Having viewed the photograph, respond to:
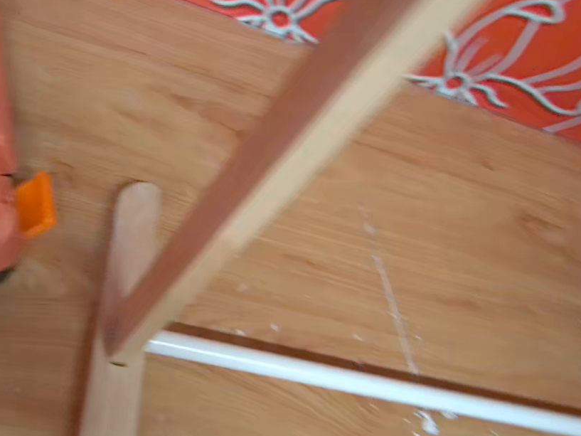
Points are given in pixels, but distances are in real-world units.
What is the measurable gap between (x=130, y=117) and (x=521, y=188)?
0.417 meters

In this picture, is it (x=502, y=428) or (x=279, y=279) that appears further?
(x=502, y=428)

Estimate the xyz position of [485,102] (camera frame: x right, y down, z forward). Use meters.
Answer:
(0.222, -0.132, 0.676)

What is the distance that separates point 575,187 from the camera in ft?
2.084

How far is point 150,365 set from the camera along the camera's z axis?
27.1 centimetres

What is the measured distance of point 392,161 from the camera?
0.503 metres

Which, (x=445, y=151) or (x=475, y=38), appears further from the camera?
(x=475, y=38)

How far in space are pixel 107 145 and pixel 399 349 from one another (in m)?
0.258

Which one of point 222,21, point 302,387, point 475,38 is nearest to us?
point 302,387

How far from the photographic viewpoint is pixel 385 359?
1.207 feet

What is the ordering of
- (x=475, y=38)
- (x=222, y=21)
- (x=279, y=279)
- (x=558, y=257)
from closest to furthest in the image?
1. (x=279, y=279)
2. (x=222, y=21)
3. (x=558, y=257)
4. (x=475, y=38)

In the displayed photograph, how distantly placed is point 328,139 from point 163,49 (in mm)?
342

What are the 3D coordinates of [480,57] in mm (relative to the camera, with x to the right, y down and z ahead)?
(199, -169, 624)

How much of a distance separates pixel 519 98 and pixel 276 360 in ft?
1.654

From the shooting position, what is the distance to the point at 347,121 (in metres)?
0.132

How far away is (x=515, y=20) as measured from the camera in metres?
0.596

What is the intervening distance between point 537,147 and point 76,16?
1.733ft

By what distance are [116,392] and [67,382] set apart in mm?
29

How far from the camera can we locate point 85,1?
16.15 inches

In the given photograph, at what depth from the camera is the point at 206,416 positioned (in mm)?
274

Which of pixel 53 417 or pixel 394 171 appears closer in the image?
pixel 53 417

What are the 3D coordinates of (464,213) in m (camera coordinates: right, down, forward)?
(0.151, -0.003, 0.511)

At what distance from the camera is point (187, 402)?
27.2 cm
